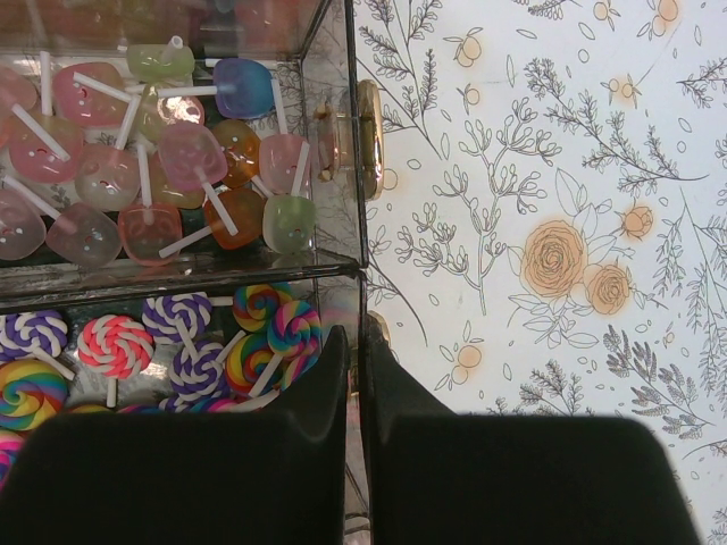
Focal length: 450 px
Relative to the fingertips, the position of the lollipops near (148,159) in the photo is higher.
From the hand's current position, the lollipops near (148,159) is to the left.
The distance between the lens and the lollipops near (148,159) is 143 mm.
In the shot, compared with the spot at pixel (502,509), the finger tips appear higher.
